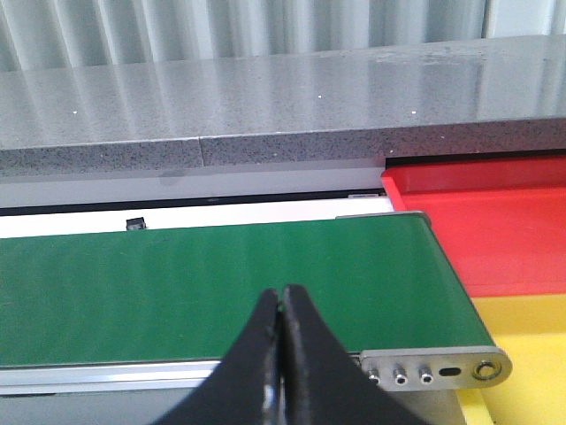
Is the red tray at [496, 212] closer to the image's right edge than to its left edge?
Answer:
yes
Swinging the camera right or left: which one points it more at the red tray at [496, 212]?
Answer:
right
